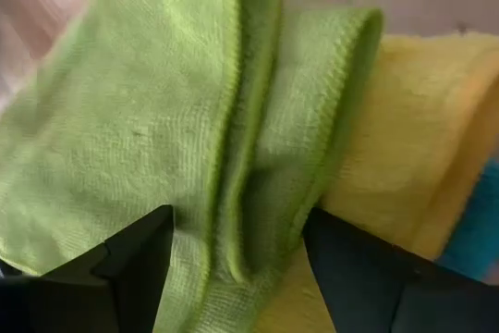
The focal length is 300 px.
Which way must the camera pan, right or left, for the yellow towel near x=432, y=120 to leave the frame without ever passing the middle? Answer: Left
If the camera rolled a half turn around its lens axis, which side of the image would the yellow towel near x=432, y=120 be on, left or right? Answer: Left
